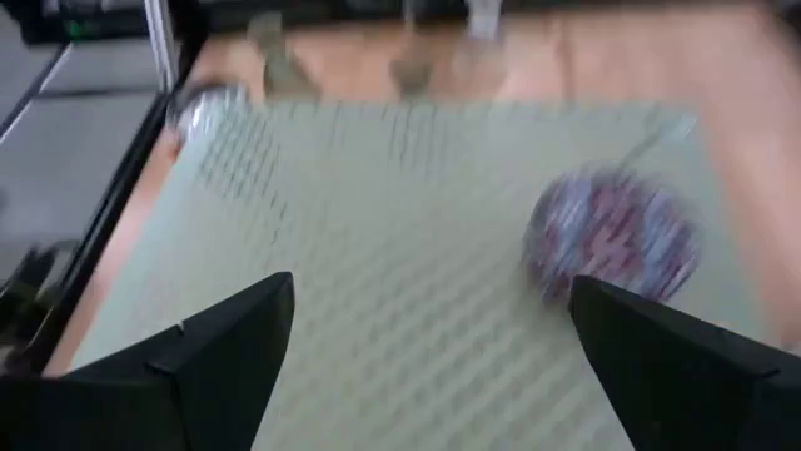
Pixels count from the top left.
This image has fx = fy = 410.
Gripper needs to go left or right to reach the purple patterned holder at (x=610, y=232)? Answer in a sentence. From the hand's current position, the purple patterned holder at (x=610, y=232) is to the right.
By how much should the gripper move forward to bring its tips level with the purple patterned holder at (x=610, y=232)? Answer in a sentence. In the pointing direction, the distance still to close between the jaws and the purple patterned holder at (x=610, y=232) is 54 mm.
